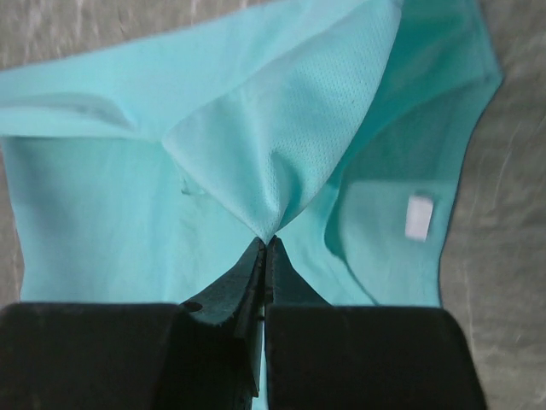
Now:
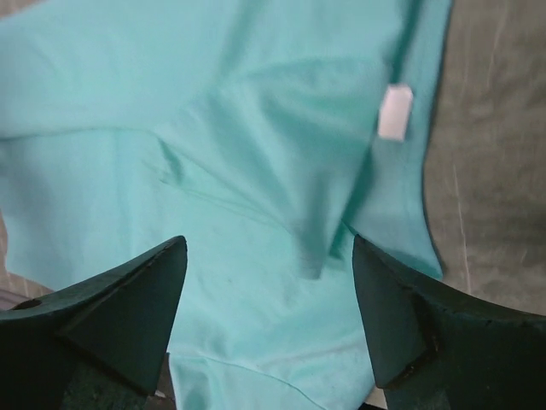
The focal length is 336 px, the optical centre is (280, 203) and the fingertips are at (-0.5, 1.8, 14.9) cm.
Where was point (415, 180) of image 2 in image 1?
[433, 270]
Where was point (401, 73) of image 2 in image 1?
[425, 186]
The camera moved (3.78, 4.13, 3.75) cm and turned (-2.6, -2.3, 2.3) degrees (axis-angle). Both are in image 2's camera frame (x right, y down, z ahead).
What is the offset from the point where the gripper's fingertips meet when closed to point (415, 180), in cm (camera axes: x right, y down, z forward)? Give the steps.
Match in image 1: (433, 270)
Lens distortion: small
With the camera's turn undone = (433, 270) rotated by (2.6, 2.3, -2.3) degrees = (451, 249)
Parallax in y = 249 − 180 = 69 px
Pixels from centre = 249 − 203 = 46 px
Depth = (focal length × move down − pixels from centre × move ahead) / parallax = (336 × 4.13 − 46 × 3.75) / 69 = (1387.68 − 172.5) / 69 = 1215.18 / 69 = 17.6 cm
Right of the camera = (x − centre x) × depth / focal length = (415 − 280) × 17.6 / 336 = 7.1 cm
Down from the camera = (y − centre y) × depth / focal length = (180 − 203) × 17.6 / 336 = -1.2 cm
Offset = (right, down, depth) − fingertips = (7.1, -1.2, 17.6) − (-0.5, 1.8, 14.9) = (7.6, -3.0, 2.7) cm
If I closed now, would that point be between the fingertips? no
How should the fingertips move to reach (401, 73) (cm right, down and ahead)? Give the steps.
Match in image 1: (425, 186)
Lens distortion: small
With the camera's turn undone = (425, 186) rotated by (2.6, 2.3, -2.3) degrees = (441, 164)
Parallax in y = 164 − 73 = 91 px
Pixels from centre = 164 − 203 = -39 px
Depth = (focal length × move down − pixels from centre × move ahead) / parallax = (336 × 4.13 − (-39) × 3.75) / 91 = (1387.68 − (-146.25)) / 91 = 1533.93 / 91 = 16.9 cm
Right of the camera = (x − centre x) × depth / focal length = (401 − 280) × 16.9 / 336 = 6.1 cm
Down from the camera = (y − centre y) × depth / focal length = (73 − 203) × 16.9 / 336 = -6.5 cm
Offset = (right, down, depth) − fingertips = (6.1, -6.5, 16.9) − (-0.5, 1.8, 14.9) = (6.6, -8.3, 2.0) cm
If I closed now, would that point be between the fingertips? no
